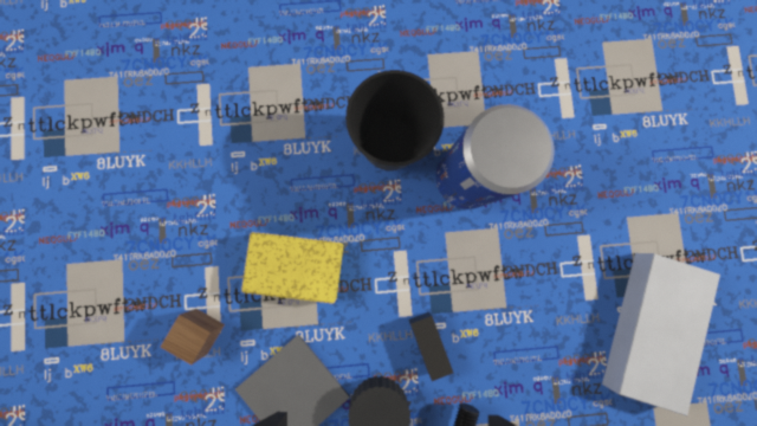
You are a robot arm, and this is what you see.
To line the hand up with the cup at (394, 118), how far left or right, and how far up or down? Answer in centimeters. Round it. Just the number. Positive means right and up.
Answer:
(1, 18)
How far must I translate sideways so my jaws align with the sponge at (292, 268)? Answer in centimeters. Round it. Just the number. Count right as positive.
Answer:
-9
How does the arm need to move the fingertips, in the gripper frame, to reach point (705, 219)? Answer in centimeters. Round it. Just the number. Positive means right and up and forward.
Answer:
(33, 8, 25)
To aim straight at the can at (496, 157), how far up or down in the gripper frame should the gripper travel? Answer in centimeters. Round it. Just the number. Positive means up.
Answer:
12
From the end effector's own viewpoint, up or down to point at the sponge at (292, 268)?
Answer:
up
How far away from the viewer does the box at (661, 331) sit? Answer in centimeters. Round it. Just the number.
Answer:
35
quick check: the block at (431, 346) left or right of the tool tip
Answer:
right
